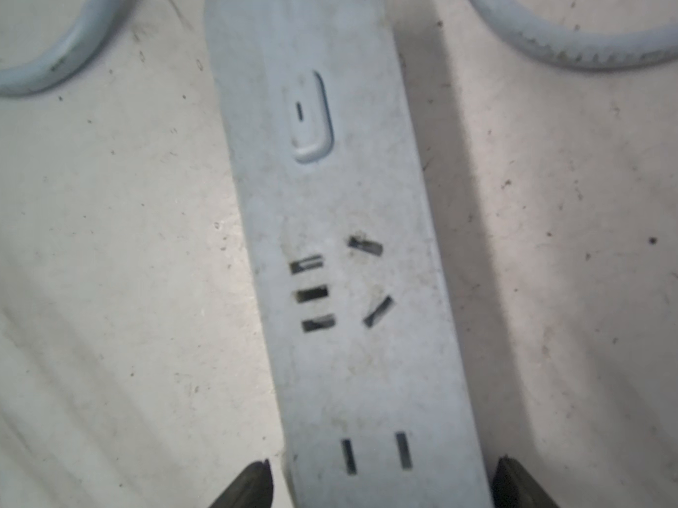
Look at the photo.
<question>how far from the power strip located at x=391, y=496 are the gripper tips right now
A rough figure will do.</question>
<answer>About 1in.</answer>
